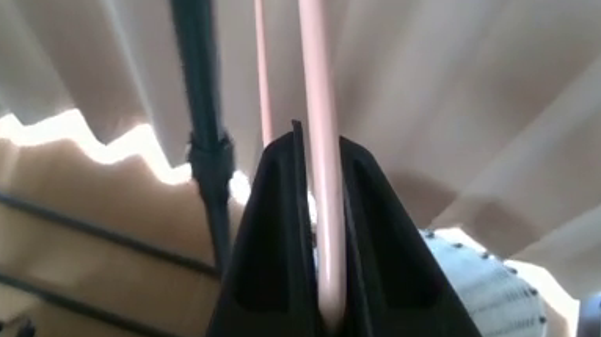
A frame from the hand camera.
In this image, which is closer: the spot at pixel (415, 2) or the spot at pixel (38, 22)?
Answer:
the spot at pixel (415, 2)
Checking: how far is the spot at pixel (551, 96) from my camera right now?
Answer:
702 millimetres
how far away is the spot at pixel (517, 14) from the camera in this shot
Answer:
579 millimetres
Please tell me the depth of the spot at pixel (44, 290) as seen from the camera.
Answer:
997 millimetres
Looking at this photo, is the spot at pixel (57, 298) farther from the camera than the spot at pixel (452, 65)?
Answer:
yes
